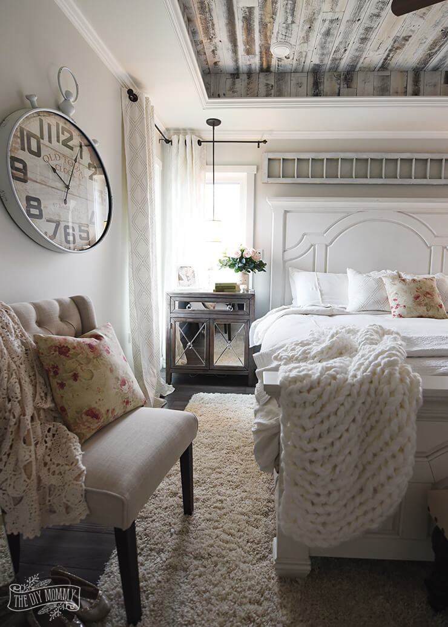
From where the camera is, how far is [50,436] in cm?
123

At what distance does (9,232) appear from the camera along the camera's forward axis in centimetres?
161

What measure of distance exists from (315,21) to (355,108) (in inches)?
29.6

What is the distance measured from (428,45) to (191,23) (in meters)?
1.75

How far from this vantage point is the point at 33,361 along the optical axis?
131 centimetres

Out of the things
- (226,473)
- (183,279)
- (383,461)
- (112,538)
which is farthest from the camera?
(183,279)

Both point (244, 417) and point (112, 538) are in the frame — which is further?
point (244, 417)

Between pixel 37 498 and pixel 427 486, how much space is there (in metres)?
1.24

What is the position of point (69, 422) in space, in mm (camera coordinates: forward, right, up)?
(1290, -517, -363)

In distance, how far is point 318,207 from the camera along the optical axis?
12.2 ft

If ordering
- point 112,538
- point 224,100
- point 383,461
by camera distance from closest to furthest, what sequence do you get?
point 383,461, point 112,538, point 224,100

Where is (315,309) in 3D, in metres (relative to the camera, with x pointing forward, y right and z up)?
(2.98, 0.70, 0.03)

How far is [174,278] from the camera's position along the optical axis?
3.83 meters

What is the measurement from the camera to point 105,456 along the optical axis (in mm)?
1213

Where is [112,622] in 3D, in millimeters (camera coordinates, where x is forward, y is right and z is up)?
(1169, -336, -936)

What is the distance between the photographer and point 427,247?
3.68 m

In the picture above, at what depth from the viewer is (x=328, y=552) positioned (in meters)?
1.34

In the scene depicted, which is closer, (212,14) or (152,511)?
(152,511)

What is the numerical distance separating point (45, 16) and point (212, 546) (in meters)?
2.47

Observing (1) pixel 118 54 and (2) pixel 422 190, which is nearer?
(1) pixel 118 54

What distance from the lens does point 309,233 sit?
3.75 meters

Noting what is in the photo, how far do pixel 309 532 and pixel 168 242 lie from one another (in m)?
3.12

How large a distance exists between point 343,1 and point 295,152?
140cm
